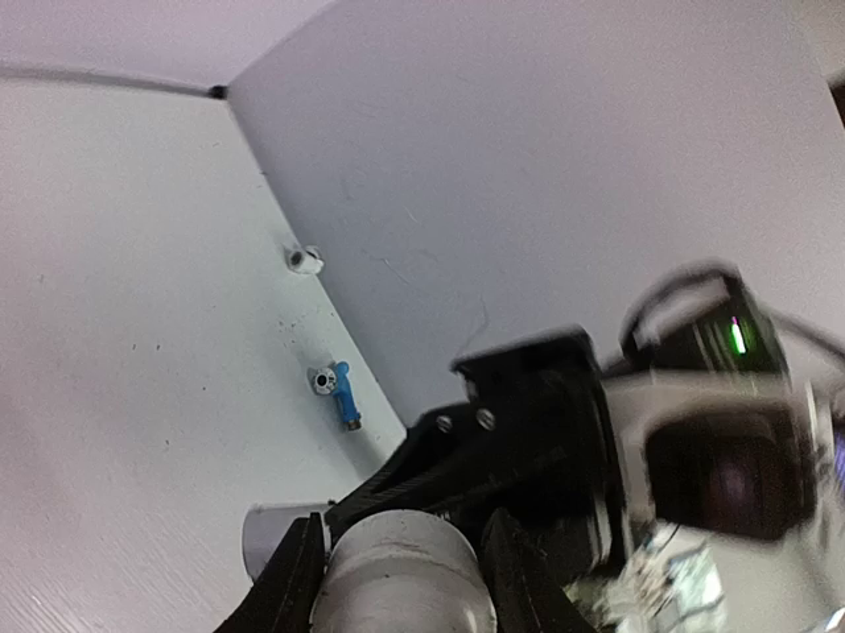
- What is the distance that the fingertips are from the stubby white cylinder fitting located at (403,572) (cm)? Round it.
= 2
